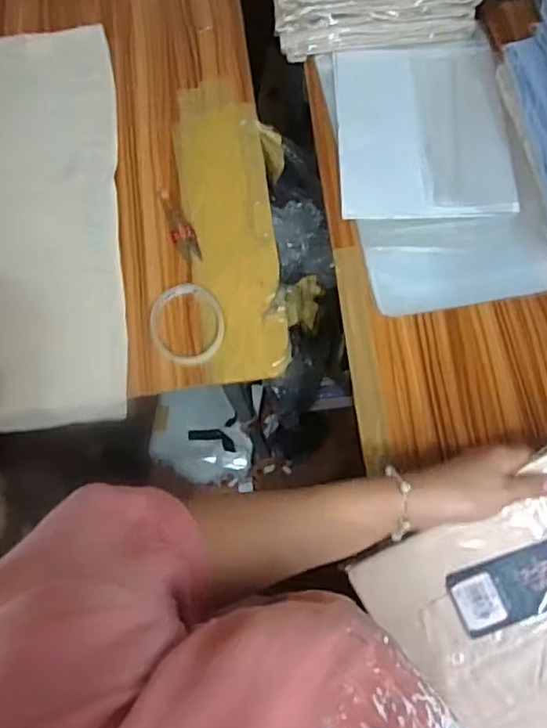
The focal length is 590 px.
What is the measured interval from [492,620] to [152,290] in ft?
1.495

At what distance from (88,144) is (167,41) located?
0.195 m

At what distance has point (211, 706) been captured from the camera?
20.0 cm

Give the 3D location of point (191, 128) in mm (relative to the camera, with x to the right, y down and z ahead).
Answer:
(-104, -303, 723)

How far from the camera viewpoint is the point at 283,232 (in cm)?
77.4

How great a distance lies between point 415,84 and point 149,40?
1.220 ft

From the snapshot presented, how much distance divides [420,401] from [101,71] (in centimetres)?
59.7

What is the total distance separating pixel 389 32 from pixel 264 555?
65.4cm

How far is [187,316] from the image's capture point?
64.4 cm

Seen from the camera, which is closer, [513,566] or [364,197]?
[513,566]

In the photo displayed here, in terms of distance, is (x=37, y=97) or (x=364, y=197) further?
(x=37, y=97)

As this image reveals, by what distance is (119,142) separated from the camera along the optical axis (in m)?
0.726

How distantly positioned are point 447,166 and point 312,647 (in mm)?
575

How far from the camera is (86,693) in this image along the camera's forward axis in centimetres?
18.0

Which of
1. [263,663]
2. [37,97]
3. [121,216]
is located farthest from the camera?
[37,97]

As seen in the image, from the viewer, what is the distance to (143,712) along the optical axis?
18.1 centimetres

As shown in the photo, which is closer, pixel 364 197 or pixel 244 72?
pixel 364 197

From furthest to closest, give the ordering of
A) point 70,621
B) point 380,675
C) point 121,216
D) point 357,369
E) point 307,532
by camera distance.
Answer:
point 121,216, point 357,369, point 307,532, point 380,675, point 70,621

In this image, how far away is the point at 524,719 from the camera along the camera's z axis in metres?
0.466

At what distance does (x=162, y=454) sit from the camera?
1453mm

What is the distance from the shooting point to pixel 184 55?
76.9 cm

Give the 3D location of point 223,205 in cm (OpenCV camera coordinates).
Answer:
(-5.9, -19.4, 68.9)

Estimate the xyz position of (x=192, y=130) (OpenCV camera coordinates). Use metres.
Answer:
(-0.103, -0.301, 0.723)
